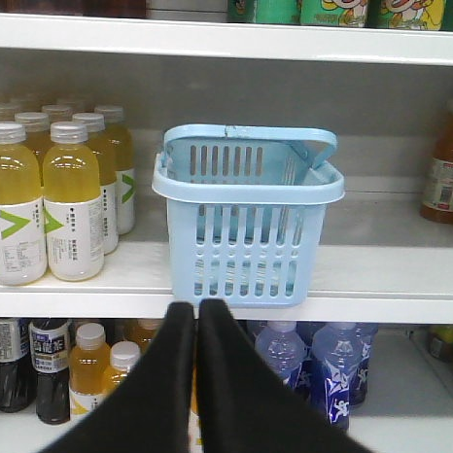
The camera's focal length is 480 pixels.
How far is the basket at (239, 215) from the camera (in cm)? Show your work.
True size: about 16.1 cm
Endpoints: (166, 214), (324, 218)
Size in pixels = sqrt((324 - 166)^2 + (218 - 214)^2) = 158 px
Distance = focal length * true size / size in pixels = 480 * 16.1 / 158 = 48.9 cm
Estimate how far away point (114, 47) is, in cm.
45.2
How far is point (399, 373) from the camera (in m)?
0.894
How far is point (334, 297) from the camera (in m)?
0.572
